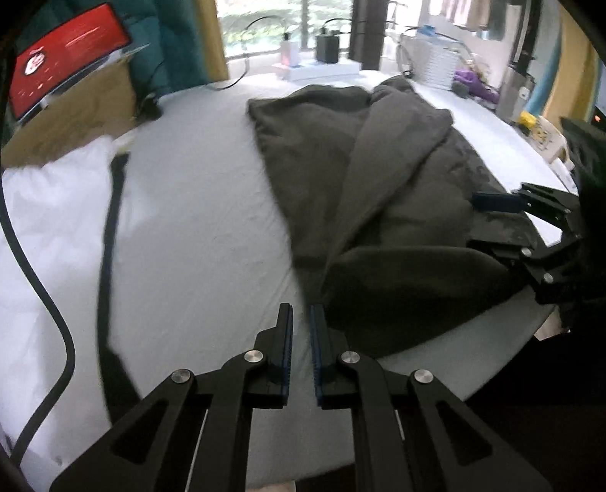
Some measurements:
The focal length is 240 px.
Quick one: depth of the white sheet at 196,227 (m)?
0.171 m
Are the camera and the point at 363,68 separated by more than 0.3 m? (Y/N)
Y
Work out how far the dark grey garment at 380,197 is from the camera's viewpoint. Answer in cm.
15.7 cm
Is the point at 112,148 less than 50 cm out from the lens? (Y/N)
Y
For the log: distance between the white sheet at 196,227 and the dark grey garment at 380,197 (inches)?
5.5 in
